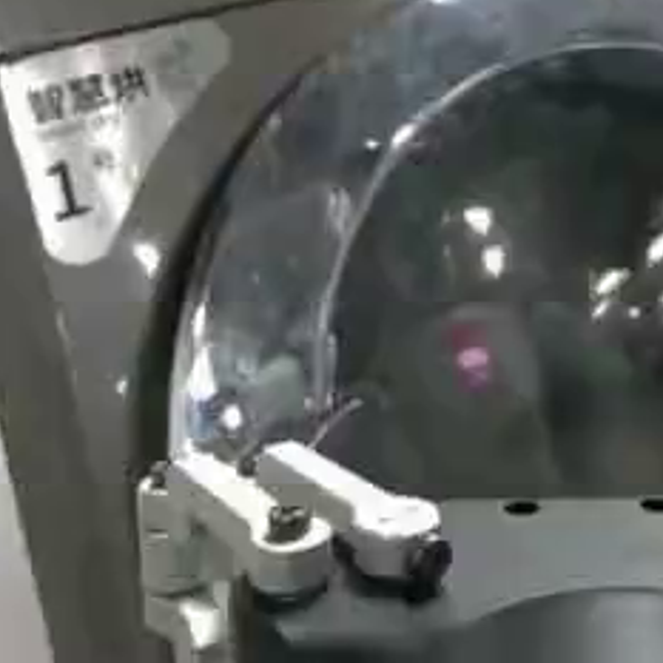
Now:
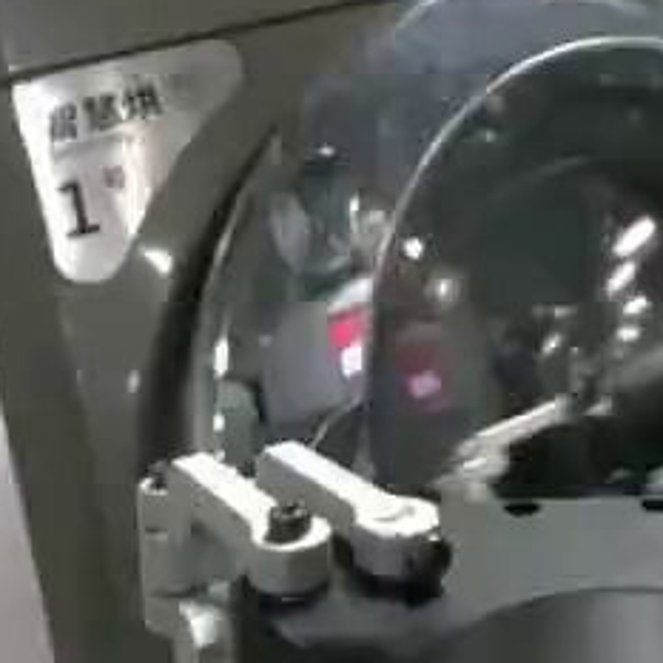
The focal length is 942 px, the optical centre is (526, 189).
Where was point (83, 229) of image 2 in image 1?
[72, 210]
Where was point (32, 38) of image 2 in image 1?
[17, 18]
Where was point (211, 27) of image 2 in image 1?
[203, 6]
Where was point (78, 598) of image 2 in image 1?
[72, 583]
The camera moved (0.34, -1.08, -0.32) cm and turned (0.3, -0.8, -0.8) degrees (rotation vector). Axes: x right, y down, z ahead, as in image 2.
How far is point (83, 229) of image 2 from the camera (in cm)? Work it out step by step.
Same point in image 1: (72, 210)
Lens distortion: small
With the camera's turn undone = (72, 210) rotated by (-0.3, 0.8, 0.8) degrees = (88, 209)
Shift in y = 209 - 229 = -20 px
Pixels from centre = 209 - 189 = 20 px
Depth = (focal length * move down - pixels from centre * move ahead) / shift = (942 * (-1.08) - 20 * (-0.32)) / (-20) = (-1017.36 - (-6.4)) / (-20) = -1010.96 / (-20) = 50.5 cm
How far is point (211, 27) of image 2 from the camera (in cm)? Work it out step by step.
Same point in image 1: (203, 6)
Lens distortion: small
With the camera's turn undone = (203, 6) rotated by (-0.3, 0.8, 0.8) degrees = (220, 8)
Shift in y = 8 - 27 = -19 px
Pixels from centre = 8 - 189 = -181 px
Depth = (focal length * move down - pixels from centre * move ahead) / shift = (942 * (-1.08) - (-181) * (-0.32)) / (-19) = (-1017.36 - 57.92) / (-19) = -1075.28 / (-19) = 56.6 cm
